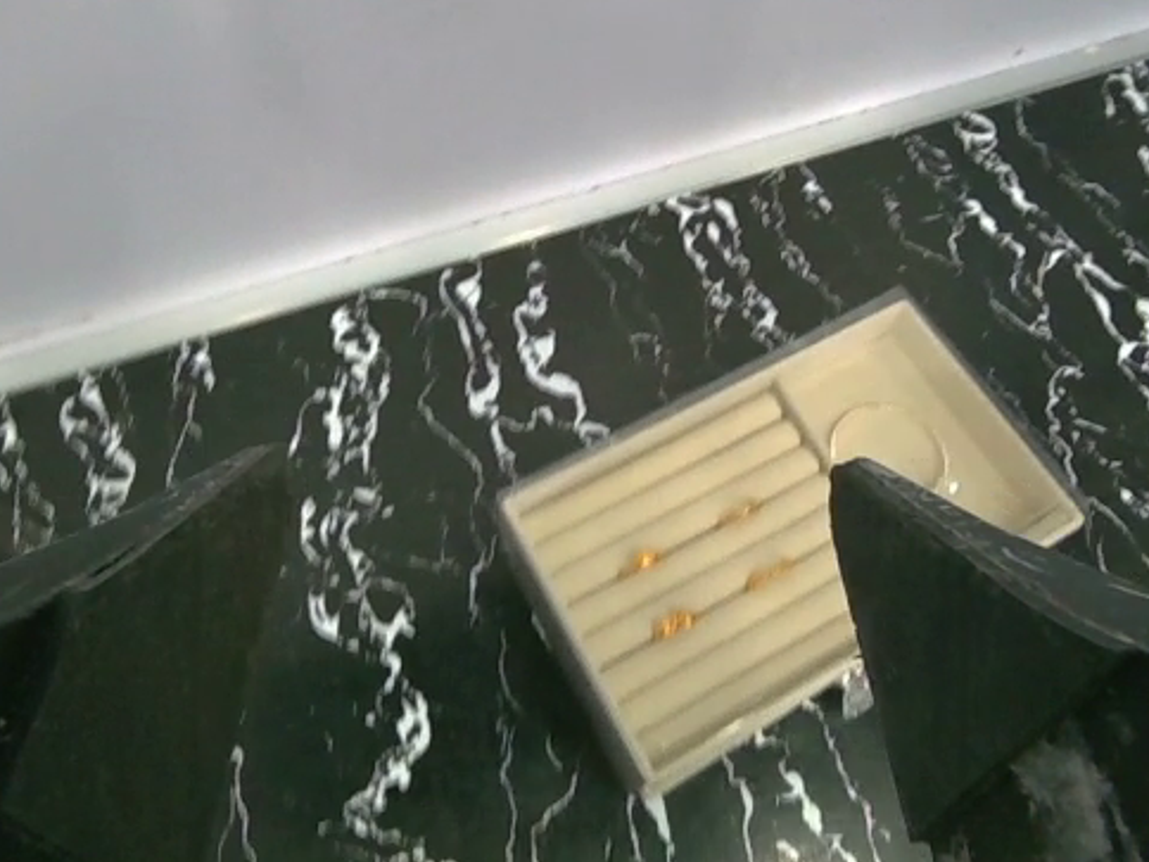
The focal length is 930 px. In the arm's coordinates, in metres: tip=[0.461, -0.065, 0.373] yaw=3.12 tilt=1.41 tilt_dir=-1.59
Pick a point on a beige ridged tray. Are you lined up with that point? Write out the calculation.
Beige ridged tray: at (670, 552)
Where the gripper would land if lowered vertically: (568, 763)
Gap right in the image: about 0.045 m
Gap up in the image: about 0.077 m
Image right, in the arm's axes = (cos(yaw), sin(yaw)) = (cos(3.12), sin(3.12)) = (-1.000, 0.022)
Image up, in the arm's axes = (-sin(yaw), cos(yaw)) = (-0.022, -1.000)
Move = gap right * image right + gap up * image up = 0.045 * (-1.000, 0.022) + 0.077 * (-0.022, -1.000) = (-0.047, -0.076) m
Target = tip + move = (0.461, -0.065) + (-0.047, -0.076) = (0.414, -0.141) m
Distance to move = sqrt((-0.047)^2 + (-0.076)^2) = 0.089 m
Lined up (within 0.02 m)? 0.089 >= 0.02, so no
